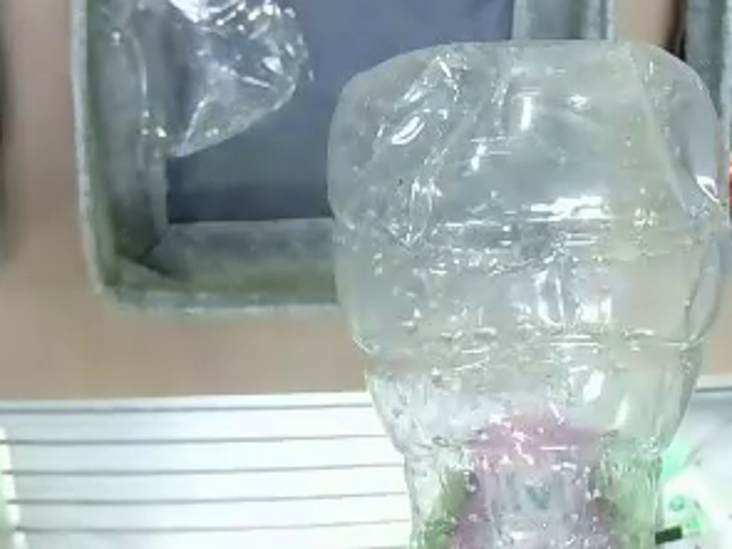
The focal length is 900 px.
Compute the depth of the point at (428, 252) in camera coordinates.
113 millimetres
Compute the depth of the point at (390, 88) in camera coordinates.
119 millimetres
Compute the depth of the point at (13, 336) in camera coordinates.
562 millimetres
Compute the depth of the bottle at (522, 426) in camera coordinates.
108 millimetres
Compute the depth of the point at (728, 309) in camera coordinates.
612 millimetres
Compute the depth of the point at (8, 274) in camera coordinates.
548 millimetres
